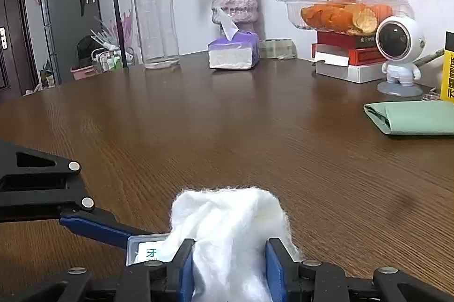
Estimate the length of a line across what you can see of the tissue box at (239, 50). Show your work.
True size ≈ 11.2 cm
Edge pixels: (208, 50), (258, 50)
Apparent size = 258 − 208 = 50 px
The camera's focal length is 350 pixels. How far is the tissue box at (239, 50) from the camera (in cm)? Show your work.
Depth = focal length × true size / apparent size = 350 × 11.2 / 50 = 78.4 cm
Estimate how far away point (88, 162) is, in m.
0.394
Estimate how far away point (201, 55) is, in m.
1.014
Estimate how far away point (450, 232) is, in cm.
22.2
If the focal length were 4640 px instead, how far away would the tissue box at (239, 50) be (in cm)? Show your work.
Depth = focal length × true size / apparent size = 4640 × 11.2 / 50 = 1039.4 cm
